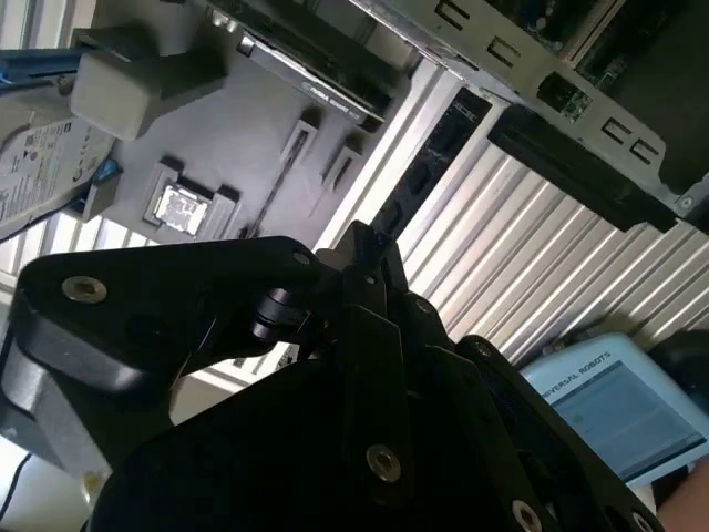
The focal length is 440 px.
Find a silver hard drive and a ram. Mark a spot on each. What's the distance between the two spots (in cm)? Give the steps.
Silver hard drive: pixel (34, 167), depth ≈ 23.9 cm
Ram: pixel (434, 155), depth ≈ 13.2 cm
Difference across the image ≈ 20.2 cm
Depth difference = 23.9 − 13.2 = 10.7 cm
Distance = √(difference across the image² + depth difference²) = √(20.2² + 10.7²) = 22.9 cm
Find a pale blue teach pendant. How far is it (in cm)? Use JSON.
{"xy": [619, 405], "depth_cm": 42.6}
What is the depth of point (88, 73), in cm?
17.7
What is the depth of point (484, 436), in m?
0.075
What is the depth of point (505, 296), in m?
0.400
